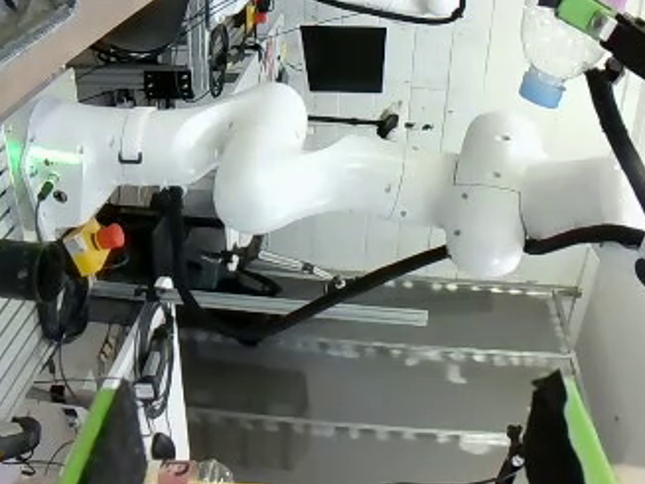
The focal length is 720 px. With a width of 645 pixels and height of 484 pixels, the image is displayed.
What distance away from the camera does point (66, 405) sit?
3.644 ft

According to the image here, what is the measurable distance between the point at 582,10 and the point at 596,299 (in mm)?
3580

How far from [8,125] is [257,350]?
3139 millimetres

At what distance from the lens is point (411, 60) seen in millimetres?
3602

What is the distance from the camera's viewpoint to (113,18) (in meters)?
0.899

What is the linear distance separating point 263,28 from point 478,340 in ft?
7.180

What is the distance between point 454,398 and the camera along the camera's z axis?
3.582 m

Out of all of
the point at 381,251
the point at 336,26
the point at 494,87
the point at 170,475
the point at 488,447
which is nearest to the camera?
the point at 170,475

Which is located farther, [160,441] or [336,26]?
[336,26]

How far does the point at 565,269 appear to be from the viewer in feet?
13.223

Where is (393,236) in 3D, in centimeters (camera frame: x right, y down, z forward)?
(40.5, -3.2, 405.0)

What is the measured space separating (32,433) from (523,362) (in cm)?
319.6

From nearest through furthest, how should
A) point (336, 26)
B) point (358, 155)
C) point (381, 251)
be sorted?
point (358, 155) → point (336, 26) → point (381, 251)

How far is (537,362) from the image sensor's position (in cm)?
374.9

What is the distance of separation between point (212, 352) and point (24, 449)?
118.80 inches

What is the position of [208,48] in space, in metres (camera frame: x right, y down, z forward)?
(-0.337, -0.572, 2.046)

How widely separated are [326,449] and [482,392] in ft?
2.866

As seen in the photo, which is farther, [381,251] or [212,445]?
[381,251]

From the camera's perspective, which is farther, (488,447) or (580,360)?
(580,360)

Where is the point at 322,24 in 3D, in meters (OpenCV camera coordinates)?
(0.004, -0.878, 2.807)

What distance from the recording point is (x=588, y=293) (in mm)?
3859

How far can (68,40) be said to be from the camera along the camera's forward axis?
2.520 ft

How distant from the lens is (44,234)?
1007mm
